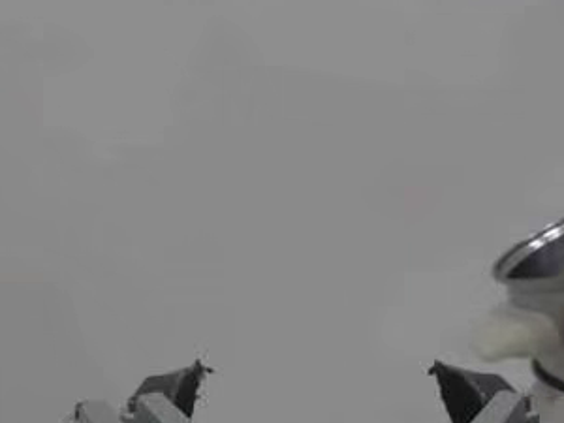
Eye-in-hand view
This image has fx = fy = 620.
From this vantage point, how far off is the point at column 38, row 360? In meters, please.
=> 0.741
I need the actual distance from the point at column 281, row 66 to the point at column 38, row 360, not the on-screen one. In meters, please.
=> 0.453
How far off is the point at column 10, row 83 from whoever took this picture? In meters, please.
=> 0.732
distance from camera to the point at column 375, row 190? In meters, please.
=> 0.712
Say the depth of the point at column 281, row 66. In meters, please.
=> 0.714
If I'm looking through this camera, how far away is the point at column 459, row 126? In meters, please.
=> 0.705
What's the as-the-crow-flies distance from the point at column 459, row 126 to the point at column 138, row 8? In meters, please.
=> 0.393
